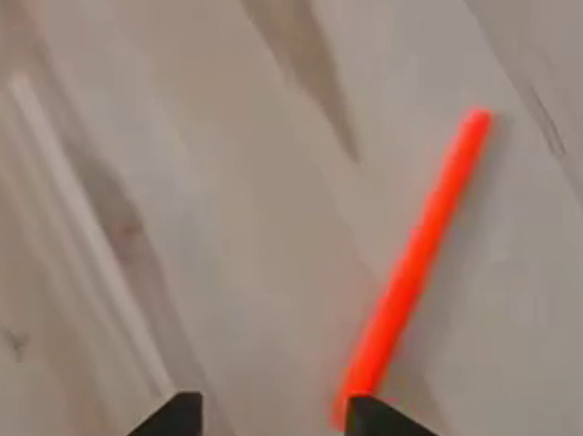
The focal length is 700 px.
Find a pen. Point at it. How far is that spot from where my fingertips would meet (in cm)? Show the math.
Where the fingertips would meet: pixel (286, 429), depth ≈ 11.0 cm
Pen: pixel (411, 269), depth ≈ 26.4 cm
Ahead = object depth - fingertip depth = 26.4 - 11.0 = 15.4 cm
Right of the fingertips ≈ 6.2 cm
Down from the fingertips ≈ -3.4 cm
Straight-line distance = √(ahead² + right² + down²) = √(15.4² + 6.2² + (-3.4)²) = 16.9 cm
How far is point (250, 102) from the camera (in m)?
0.29
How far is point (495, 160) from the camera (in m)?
0.28
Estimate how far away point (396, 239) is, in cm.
27.8
